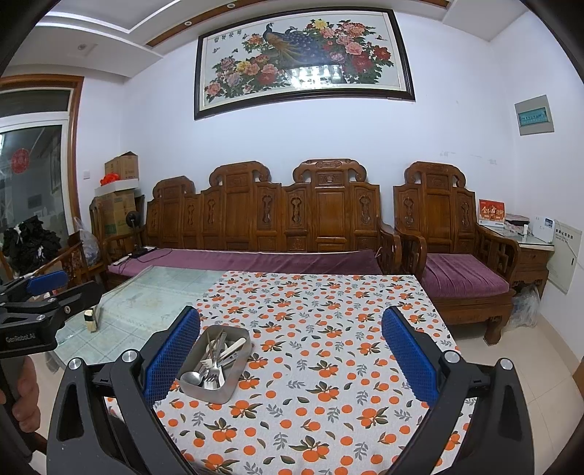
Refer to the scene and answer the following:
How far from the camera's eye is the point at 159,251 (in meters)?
1.762

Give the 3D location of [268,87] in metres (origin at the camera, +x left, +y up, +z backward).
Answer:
(0.178, 1.252, -1.444)

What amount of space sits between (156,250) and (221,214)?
2.487 feet

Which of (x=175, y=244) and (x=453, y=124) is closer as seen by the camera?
(x=453, y=124)

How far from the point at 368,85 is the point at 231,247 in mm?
1651

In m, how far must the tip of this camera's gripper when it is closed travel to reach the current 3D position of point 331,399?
0.372

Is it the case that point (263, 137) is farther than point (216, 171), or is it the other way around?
point (216, 171)

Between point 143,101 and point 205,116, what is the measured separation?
1007mm

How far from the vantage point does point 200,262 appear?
4.882 ft

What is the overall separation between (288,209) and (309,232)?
8.82 inches

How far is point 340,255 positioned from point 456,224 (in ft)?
3.046

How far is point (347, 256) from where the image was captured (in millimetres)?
1425

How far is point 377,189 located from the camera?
1.460 meters

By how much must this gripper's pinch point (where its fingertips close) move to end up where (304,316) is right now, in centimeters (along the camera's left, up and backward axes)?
(-4.3, -17.8, -54.0)

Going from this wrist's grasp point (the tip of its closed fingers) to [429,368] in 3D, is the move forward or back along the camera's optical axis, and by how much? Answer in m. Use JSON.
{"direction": "back", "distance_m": 0.066}

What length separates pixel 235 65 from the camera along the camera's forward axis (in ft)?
4.654

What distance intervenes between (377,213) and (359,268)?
472mm

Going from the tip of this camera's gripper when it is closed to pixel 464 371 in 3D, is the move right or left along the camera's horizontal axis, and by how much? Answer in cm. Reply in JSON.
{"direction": "right", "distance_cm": 6.1}

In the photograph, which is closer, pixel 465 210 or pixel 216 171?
pixel 465 210

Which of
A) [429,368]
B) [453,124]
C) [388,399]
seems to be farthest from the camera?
[453,124]

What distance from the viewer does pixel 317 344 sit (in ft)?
1.783

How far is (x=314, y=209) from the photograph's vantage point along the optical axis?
1.574m

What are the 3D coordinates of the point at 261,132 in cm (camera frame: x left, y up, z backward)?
(22.6, 88.1, -157.7)

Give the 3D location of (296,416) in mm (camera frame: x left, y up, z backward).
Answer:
(-12, -321, -338)

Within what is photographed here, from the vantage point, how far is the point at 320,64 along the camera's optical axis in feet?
4.262

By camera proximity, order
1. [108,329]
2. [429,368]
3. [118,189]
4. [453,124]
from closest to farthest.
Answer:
1. [429,368]
2. [108,329]
3. [453,124]
4. [118,189]

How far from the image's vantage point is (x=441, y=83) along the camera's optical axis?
1121 millimetres
